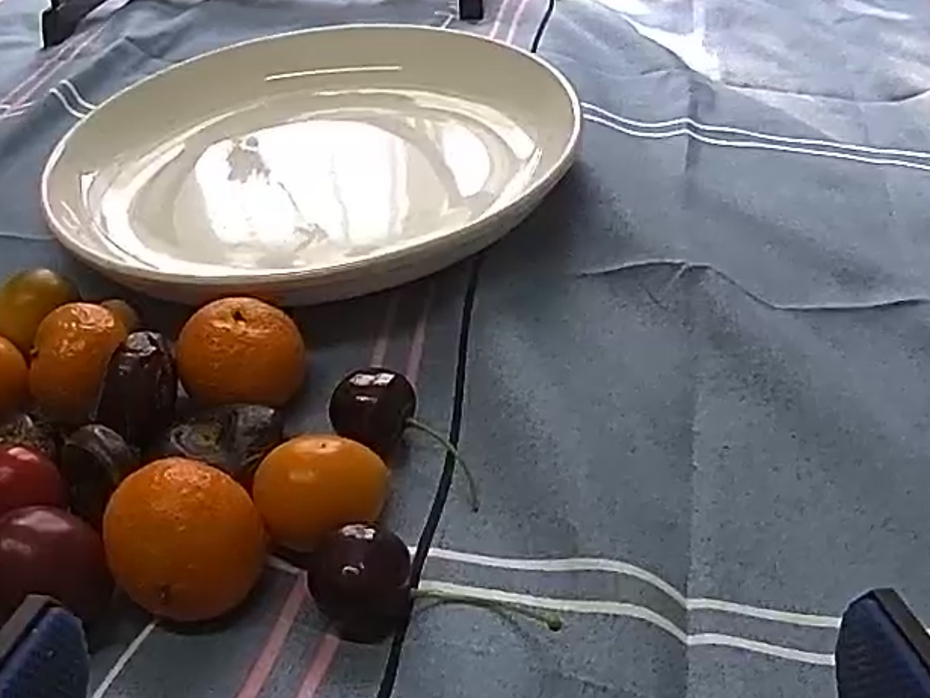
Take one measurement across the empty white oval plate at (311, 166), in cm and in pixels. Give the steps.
Physical span ≈ 24.9 cm
Edge pixels: (47, 220), (583, 112)
Apparent span = √((583 - 47)² + (220 - 112)²) = 547 px
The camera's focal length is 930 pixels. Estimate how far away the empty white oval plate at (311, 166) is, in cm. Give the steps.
Depth = focal length × physical span / apparent span = 930 × 24.9 / 547 = 42.3 cm
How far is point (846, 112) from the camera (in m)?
0.490
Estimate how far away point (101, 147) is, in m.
0.452
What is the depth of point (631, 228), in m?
0.395
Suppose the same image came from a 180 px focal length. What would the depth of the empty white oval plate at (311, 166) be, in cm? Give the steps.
Depth = focal length × physical span / apparent span = 180 × 24.9 / 547 = 8.2 cm
